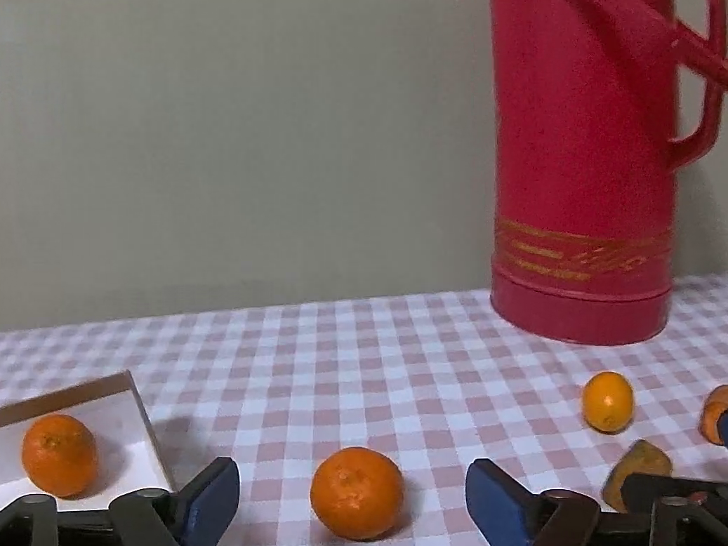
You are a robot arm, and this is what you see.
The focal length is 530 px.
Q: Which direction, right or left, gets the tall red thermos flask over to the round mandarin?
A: Left
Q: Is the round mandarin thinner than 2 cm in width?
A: No
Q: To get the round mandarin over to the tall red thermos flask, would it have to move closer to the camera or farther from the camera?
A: Farther
